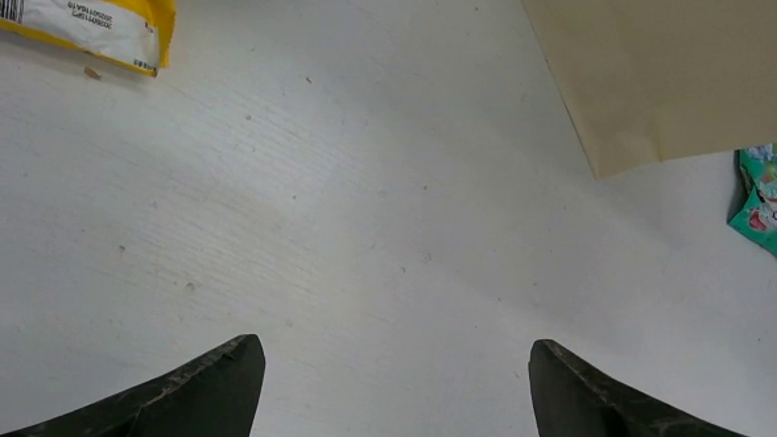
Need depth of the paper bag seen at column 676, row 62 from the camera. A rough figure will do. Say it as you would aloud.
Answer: Thirty-four centimetres
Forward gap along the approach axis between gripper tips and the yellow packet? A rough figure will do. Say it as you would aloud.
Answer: Fifteen centimetres
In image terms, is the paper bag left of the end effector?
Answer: No
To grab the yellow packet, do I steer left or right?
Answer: Left
